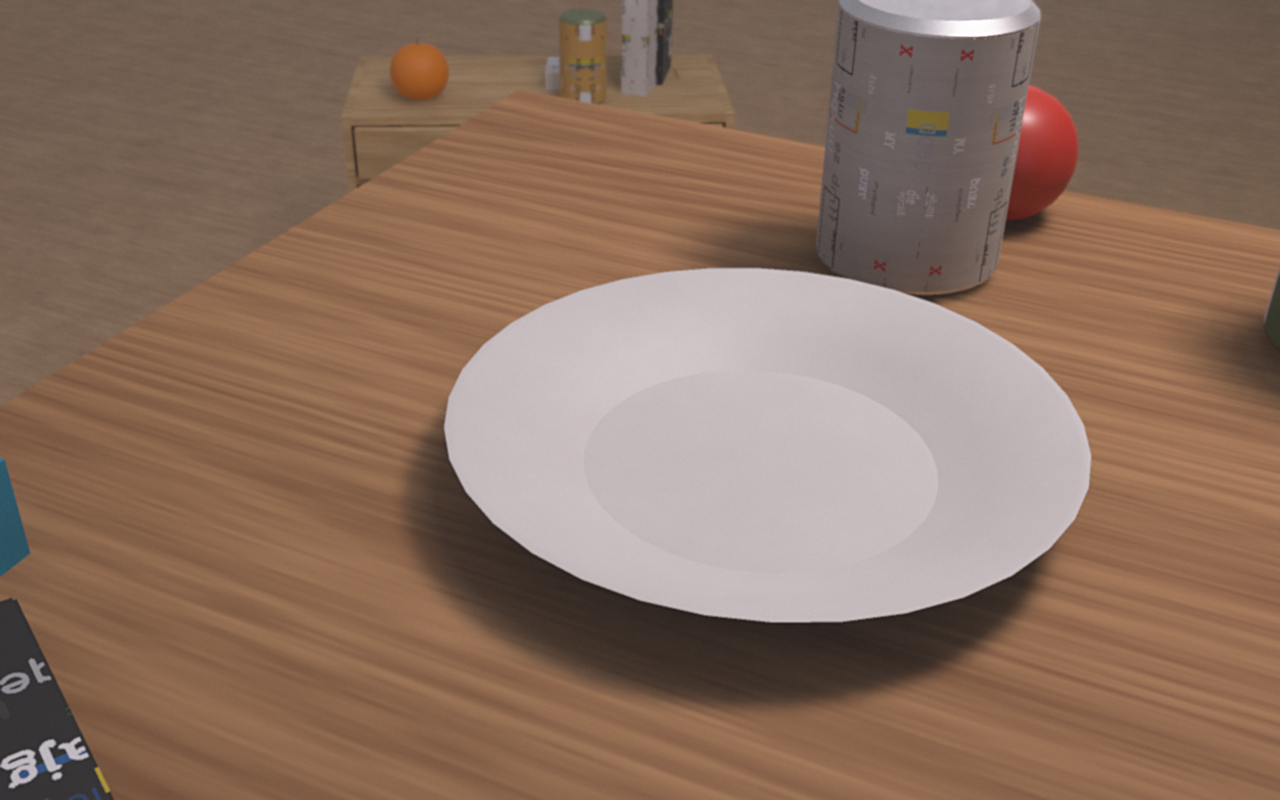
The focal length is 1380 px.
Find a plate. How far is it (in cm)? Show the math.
Pixel: (767, 445)
Opposite edges: (447, 410), (1088, 479)
Span in the image = sqrt((1088 - 447)^2 + (479 - 410)^2) = 645 px
Actual span: about 19.2 cm
Distance from the camera = focal length * actual span / span in the image = 1380 * 19.2 / 645 = 41.1 cm
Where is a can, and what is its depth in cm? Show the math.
Pixel: (923, 140)
Opposite edges: (826, 135), (1016, 153)
Span in the image = sqrt((1016 - 826)^2 + (153 - 135)^2) = 191 px
Actual span: about 7.2 cm
Distance from the camera = focal length * actual span / span in the image = 1380 * 7.2 / 191 = 52.0 cm
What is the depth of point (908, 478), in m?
0.432
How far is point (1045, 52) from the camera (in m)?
3.611
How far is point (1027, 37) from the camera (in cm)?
49.7
